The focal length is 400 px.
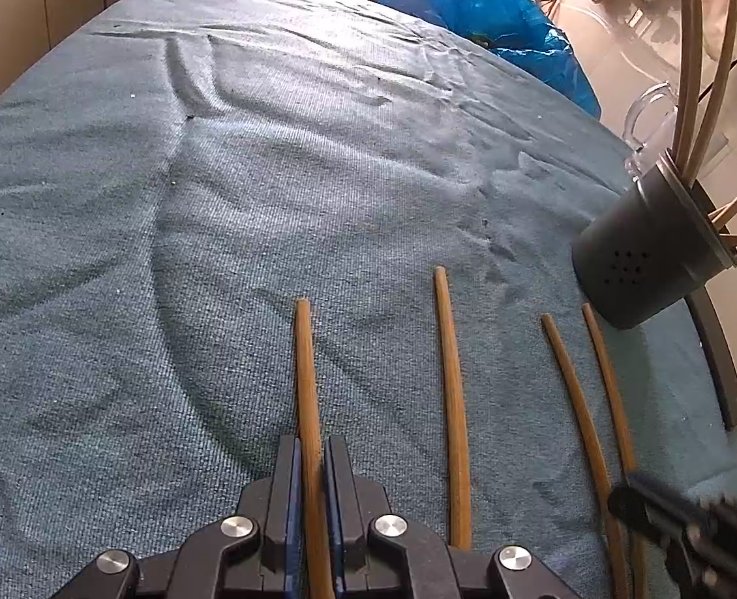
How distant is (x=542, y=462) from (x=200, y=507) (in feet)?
0.471

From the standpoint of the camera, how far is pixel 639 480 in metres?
0.142

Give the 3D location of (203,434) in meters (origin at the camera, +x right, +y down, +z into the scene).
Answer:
(-0.052, 0.042, 0.113)

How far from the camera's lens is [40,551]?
7.1 centimetres

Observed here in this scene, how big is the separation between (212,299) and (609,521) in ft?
0.710

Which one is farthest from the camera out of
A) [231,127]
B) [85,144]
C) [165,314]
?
[231,127]

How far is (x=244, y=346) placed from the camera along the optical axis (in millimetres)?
133

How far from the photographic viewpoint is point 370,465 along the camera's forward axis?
0.427 ft

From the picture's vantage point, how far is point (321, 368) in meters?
0.141

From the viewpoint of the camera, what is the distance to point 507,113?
0.328 meters

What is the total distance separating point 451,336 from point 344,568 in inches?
4.45

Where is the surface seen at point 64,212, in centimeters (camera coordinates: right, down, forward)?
(-12.3, -4.1, 12.9)

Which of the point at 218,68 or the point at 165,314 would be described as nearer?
the point at 165,314

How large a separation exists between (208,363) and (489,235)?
163mm

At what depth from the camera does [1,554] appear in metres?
0.063

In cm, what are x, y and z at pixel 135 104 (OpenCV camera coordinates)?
(-12.1, -11.1, 17.3)

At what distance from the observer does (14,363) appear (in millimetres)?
95

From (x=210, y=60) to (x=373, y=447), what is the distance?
9.77 inches

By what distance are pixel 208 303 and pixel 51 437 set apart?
0.239 ft

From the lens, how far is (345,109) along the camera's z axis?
22.9 centimetres

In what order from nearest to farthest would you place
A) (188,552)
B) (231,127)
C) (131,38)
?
(188,552)
(231,127)
(131,38)

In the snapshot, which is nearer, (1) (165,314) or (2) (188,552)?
(2) (188,552)

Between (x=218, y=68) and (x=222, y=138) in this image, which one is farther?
(x=218, y=68)
